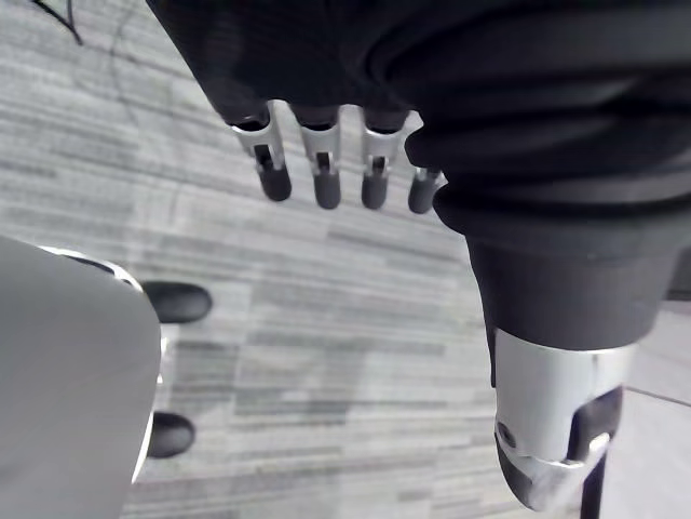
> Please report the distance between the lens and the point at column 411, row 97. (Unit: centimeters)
~6.4 cm
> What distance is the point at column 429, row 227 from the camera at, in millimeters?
~770 mm
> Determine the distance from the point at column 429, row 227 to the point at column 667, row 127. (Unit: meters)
~0.742 m
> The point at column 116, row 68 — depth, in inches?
~20.6 in
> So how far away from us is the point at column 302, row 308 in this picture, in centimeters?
~64.7 cm
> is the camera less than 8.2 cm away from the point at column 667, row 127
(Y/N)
Y
